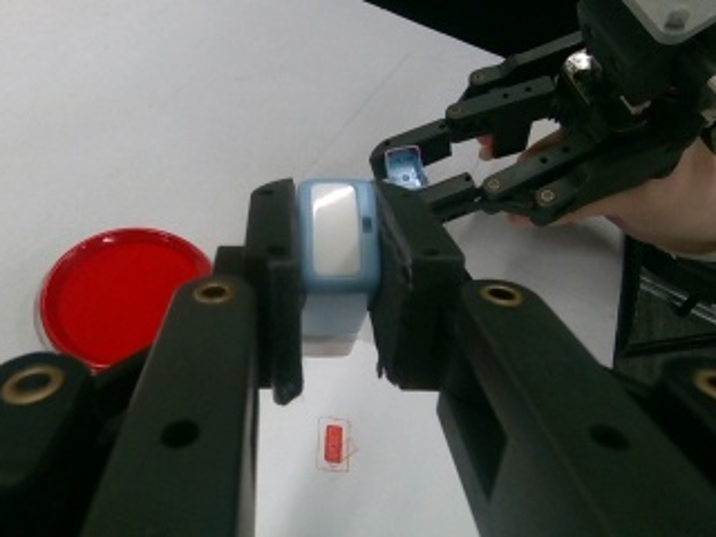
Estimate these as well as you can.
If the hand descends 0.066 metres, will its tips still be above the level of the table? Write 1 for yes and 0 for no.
1
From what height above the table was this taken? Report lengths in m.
0.201 metres
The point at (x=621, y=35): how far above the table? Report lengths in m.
0.136 metres
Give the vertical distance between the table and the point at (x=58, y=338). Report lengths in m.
0.015 metres
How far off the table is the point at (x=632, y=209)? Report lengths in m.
0.068 metres
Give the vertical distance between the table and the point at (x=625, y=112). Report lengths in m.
0.108 metres
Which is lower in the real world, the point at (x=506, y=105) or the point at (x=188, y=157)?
the point at (x=188, y=157)
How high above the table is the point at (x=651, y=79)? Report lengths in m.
0.127 metres
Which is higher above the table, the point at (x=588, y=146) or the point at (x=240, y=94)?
the point at (x=588, y=146)
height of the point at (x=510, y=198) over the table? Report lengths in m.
0.069 metres
